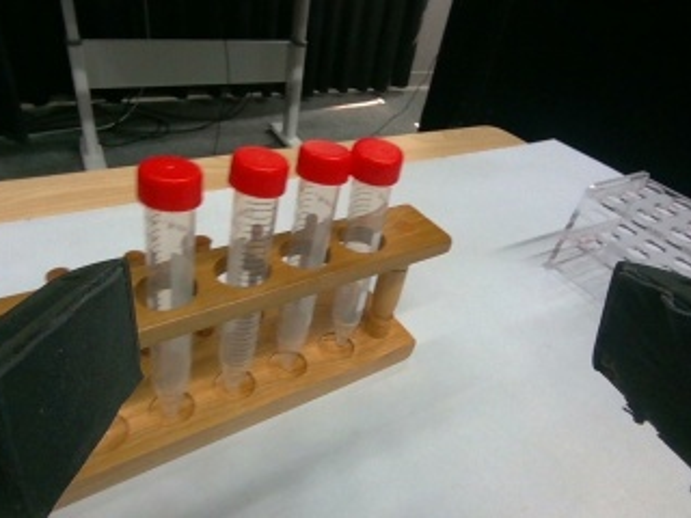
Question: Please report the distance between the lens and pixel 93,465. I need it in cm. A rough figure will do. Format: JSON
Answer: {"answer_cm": 19}

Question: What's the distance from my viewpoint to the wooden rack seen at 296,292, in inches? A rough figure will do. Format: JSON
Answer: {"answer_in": 7}

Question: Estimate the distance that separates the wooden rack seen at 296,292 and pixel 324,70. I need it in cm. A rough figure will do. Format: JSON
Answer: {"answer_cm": 234}

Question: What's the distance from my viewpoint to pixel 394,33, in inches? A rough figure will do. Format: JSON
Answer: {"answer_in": 94}

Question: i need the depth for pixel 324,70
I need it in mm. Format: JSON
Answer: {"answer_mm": 2321}

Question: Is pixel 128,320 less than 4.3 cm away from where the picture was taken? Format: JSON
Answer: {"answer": false}

